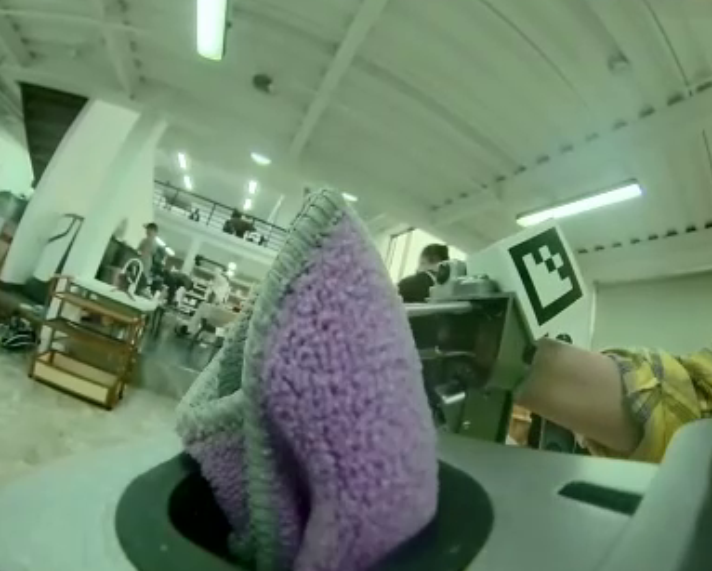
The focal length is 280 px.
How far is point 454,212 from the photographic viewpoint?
339.1 centimetres

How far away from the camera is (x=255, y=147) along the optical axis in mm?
2652

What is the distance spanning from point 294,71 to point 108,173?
1.994 m

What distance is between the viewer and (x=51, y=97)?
6.062 feet

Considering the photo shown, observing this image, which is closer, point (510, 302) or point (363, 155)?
point (510, 302)

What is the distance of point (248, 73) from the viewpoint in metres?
2.008

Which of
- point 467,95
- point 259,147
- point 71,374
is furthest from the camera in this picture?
point 259,147

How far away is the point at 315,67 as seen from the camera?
1.910 metres

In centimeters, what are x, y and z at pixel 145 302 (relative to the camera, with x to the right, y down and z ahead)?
(-191.5, 17.9, 213.9)

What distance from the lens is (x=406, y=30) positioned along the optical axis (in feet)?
4.872

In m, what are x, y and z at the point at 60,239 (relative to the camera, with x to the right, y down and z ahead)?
(-3.094, -0.476, 1.949)

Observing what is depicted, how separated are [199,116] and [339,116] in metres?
1.481

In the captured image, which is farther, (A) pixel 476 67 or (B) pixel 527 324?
(A) pixel 476 67

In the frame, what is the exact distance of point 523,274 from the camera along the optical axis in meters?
0.175

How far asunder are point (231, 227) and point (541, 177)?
4337 mm

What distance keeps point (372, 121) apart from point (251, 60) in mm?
1215

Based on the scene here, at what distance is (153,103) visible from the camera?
6.969 ft
